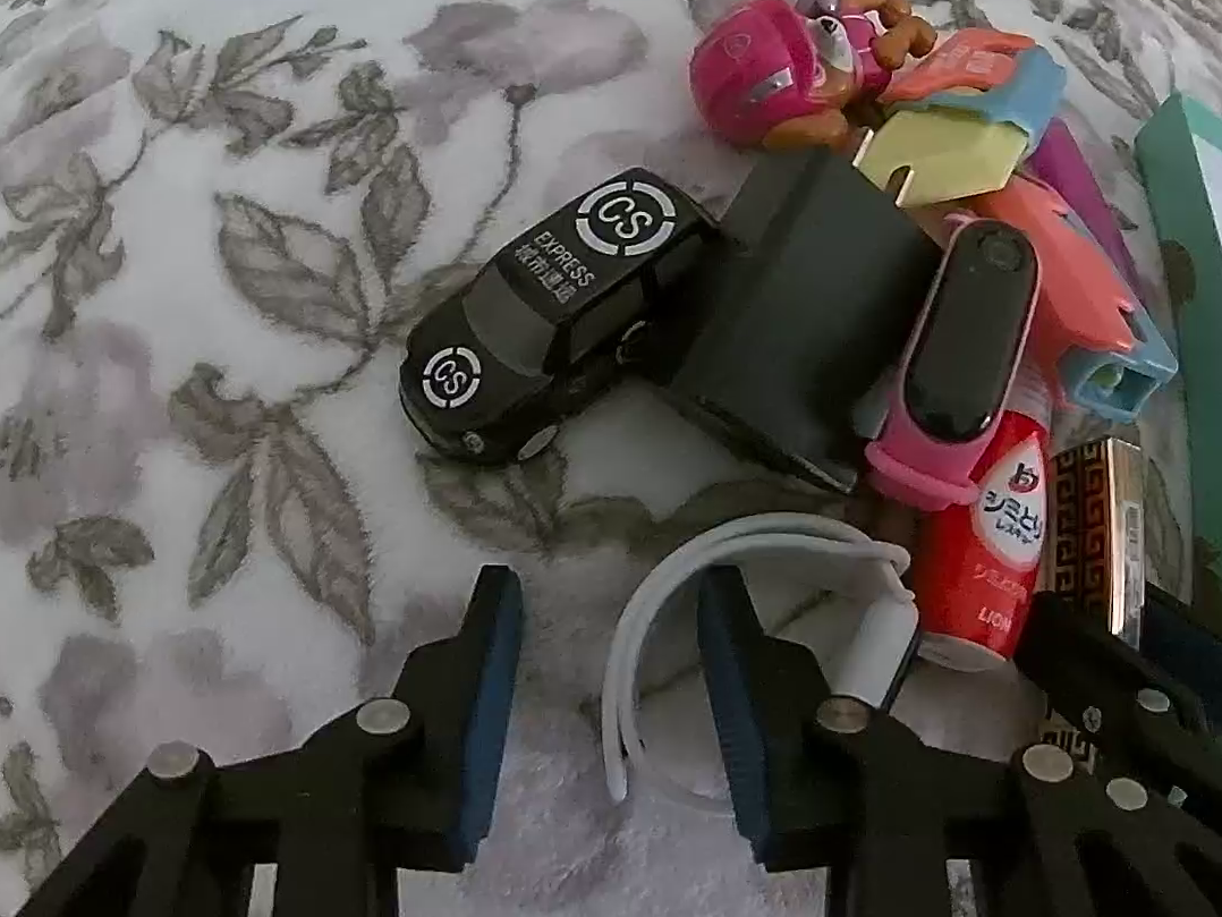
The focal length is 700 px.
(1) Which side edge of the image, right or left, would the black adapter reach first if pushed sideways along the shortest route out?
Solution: right
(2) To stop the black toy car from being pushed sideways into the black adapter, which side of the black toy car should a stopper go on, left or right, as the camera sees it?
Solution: right
